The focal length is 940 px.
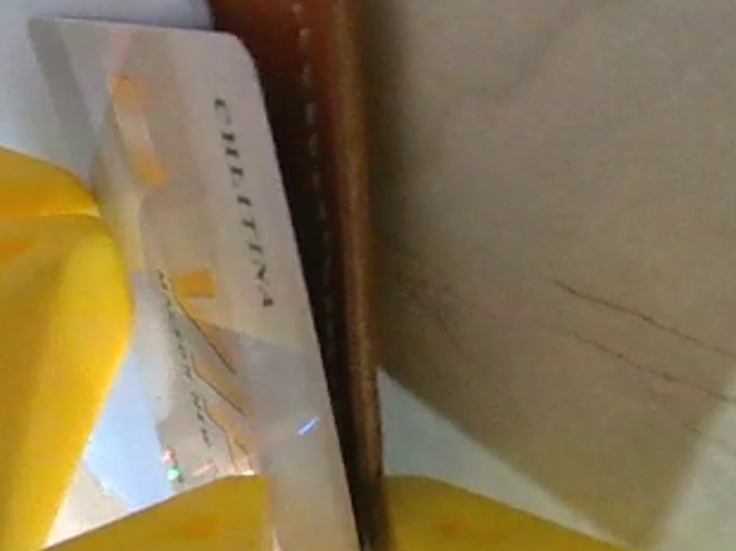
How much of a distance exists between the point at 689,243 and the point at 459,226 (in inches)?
0.80

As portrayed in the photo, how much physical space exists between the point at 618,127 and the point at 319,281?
3.2cm

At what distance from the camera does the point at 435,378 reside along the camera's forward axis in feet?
0.302

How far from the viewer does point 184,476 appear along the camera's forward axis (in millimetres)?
123

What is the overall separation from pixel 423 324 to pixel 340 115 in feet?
0.078

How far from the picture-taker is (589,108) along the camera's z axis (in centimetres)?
6.4

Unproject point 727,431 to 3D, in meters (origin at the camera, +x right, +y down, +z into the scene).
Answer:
(0.026, 0.011, 0.071)

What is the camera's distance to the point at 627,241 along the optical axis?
0.068 m

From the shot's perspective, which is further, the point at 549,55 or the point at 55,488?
the point at 55,488

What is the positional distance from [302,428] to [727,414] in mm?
37

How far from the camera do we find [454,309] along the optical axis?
0.085 metres

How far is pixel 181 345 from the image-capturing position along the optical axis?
103 mm

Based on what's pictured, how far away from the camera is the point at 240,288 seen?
0.283ft

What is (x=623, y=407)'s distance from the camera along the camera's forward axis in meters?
0.077

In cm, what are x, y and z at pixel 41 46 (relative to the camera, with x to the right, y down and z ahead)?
(-3.7, -2.6, 10.1)

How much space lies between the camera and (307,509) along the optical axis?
0.311 feet

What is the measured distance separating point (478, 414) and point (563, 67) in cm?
3.8

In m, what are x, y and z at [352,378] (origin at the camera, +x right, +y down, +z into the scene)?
(-0.002, 0.009, 0.087)

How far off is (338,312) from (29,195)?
0.041 metres

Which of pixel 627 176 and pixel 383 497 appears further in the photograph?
pixel 383 497

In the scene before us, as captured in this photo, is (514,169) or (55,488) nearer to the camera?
(514,169)
